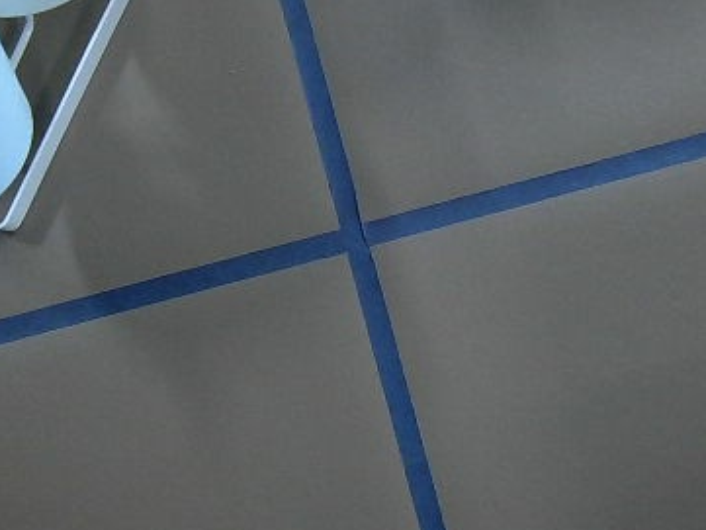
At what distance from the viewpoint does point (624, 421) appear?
36.3cm

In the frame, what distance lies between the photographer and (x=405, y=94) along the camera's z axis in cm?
36.9

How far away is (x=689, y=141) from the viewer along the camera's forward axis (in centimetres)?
36.8

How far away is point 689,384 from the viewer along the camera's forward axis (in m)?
0.36

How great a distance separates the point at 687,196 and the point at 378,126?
0.422 feet

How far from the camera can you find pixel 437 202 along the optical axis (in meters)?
0.37

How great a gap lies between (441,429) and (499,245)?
0.254 ft

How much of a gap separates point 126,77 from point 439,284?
15.2 cm

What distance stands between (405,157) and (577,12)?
0.305ft

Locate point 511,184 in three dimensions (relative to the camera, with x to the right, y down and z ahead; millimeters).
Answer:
(64, -33, 368)

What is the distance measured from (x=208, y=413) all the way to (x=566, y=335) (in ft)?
0.48

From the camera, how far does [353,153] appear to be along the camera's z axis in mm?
368

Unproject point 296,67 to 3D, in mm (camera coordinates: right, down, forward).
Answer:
(-23, -80, 370)

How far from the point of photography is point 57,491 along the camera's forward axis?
362mm

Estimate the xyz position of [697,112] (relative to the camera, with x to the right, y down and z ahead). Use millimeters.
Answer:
(141, -62, 368)

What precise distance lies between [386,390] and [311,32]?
148mm

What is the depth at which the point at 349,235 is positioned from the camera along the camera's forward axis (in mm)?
367

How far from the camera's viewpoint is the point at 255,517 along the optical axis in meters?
0.36
